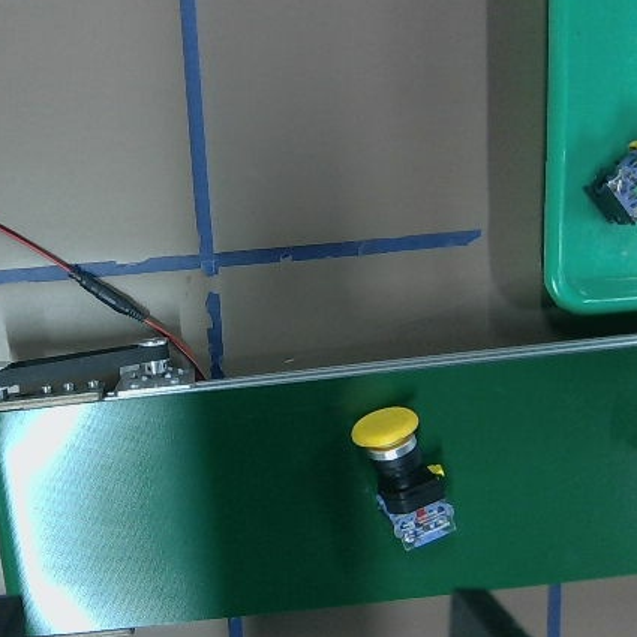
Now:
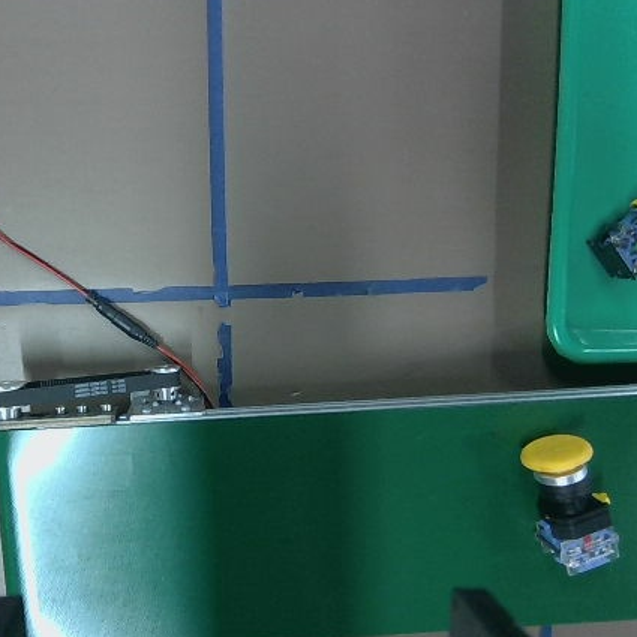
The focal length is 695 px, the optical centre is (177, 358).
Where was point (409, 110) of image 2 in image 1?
[394, 59]
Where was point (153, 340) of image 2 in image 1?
[140, 314]
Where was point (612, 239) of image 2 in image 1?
[609, 183]
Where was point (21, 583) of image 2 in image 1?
[19, 568]
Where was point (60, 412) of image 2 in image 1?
[47, 392]
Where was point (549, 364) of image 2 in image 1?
[549, 317]
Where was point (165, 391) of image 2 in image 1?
[155, 365]
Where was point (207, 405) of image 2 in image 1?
[198, 377]
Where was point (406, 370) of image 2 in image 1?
[402, 331]
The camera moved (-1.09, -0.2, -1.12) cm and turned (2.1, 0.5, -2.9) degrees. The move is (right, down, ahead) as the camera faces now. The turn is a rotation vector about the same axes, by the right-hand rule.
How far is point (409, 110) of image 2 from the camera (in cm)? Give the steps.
Same point in image 1: (394, 59)
Lens distortion: small
Without the rotation = (394, 59) rotated by (-2.1, -0.5, 2.9) degrees = (398, 100)
Disparity in x = 398 − 409 = -11 px
Pixels from centre = 398 − 177 = 221 px
Depth = (focal length × move right − pixels from centre × move ahead) / disparity = (695 × (-1.09) − 221 × (-1.12)) / (-11) = (-757.55 − (-247.52)) / (-11) = -510.03 / (-11) = 46.4 cm
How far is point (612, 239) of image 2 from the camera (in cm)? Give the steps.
Same point in image 1: (609, 183)
Lens distortion: small
Without the rotation = (609, 183) rotated by (-2.1, -0.5, 2.9) degrees = (605, 232)
Disparity in x = 605 − 612 = -7 px, too small to triangulate
Estimated depth ≈ 45.5 cm
